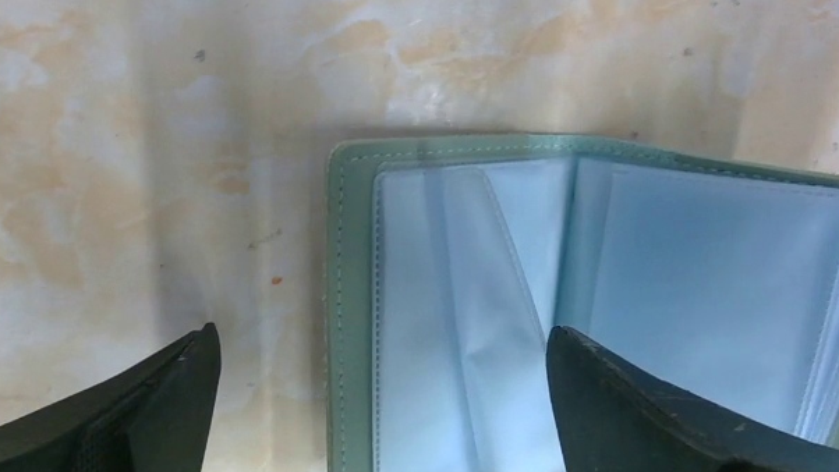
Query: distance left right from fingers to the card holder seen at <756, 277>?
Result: 84 mm right to line up with the card holder seen at <756, 277>.
